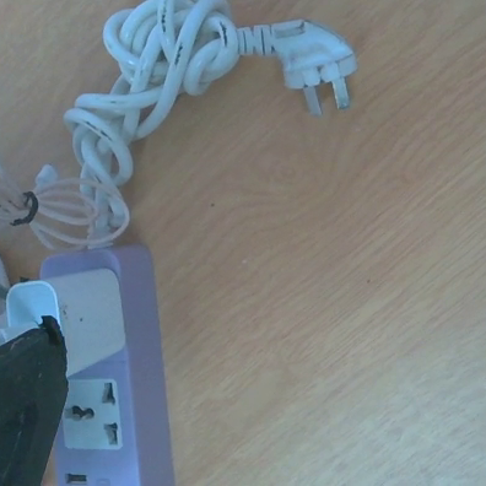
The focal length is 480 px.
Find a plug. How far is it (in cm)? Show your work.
Location: (316, 55)
Edge pixels: (285, 78), (327, 27)
Apparent span = sqrt((327 - 285)**2 + (78 - 27)**2) = 66 px
Physical span ~ 2.9 cm
Depth = focal length * physical span / apparent span = 480 * 2.9 / 66 = 21.1 cm
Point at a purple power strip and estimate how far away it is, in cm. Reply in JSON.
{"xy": [140, 462], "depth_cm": 22.9}
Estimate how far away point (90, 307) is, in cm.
21.2
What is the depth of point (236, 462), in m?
0.245
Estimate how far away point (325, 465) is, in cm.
23.2
